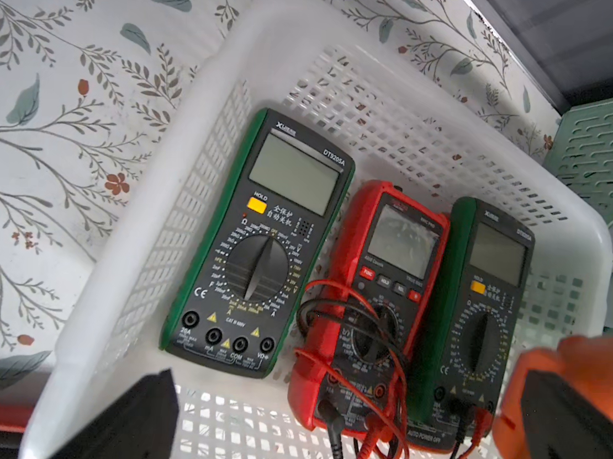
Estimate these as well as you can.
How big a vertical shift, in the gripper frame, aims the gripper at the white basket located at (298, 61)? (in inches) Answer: 2 in up.
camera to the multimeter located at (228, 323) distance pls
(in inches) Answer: 10 in.
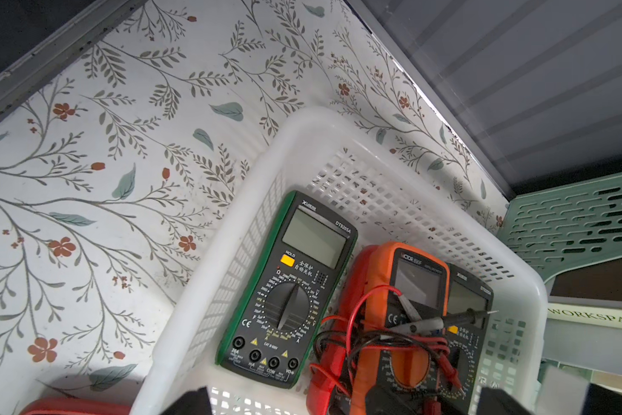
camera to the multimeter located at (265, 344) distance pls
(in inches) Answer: 10 in.
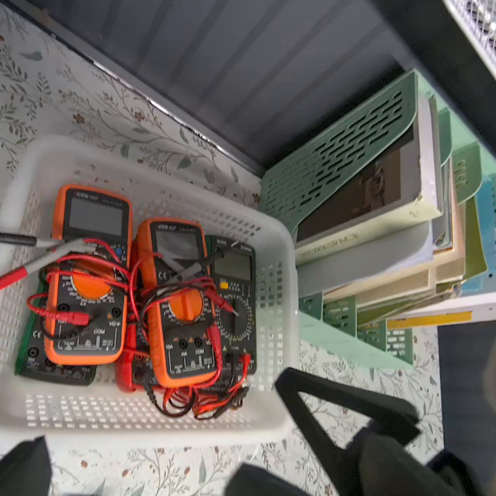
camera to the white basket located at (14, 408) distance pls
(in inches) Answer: 12 in.
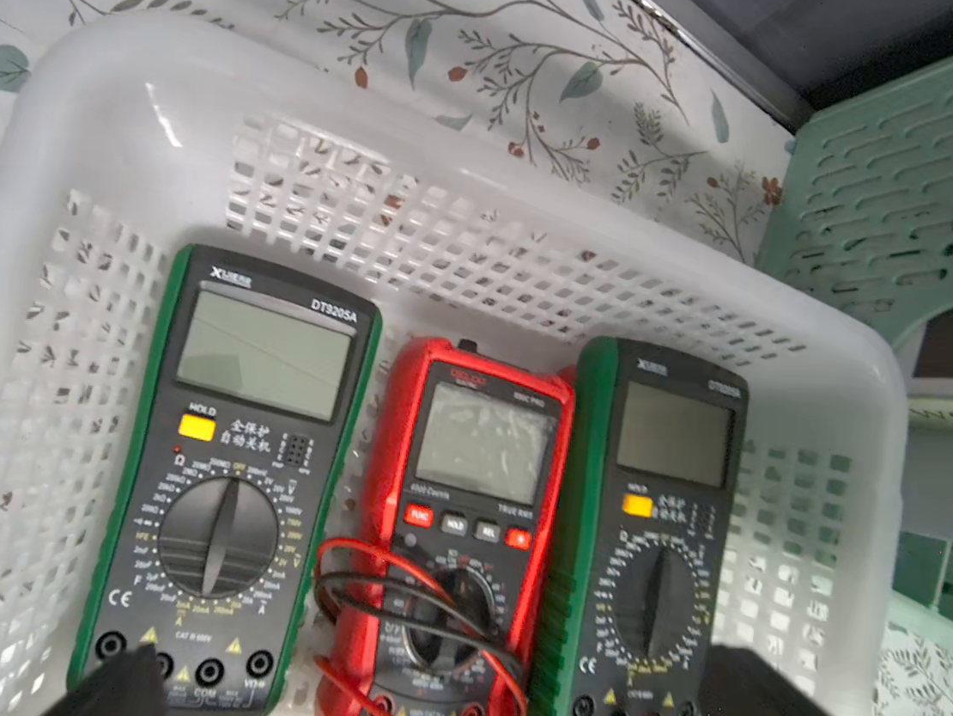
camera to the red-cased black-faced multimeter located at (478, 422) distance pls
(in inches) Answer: 10 in.
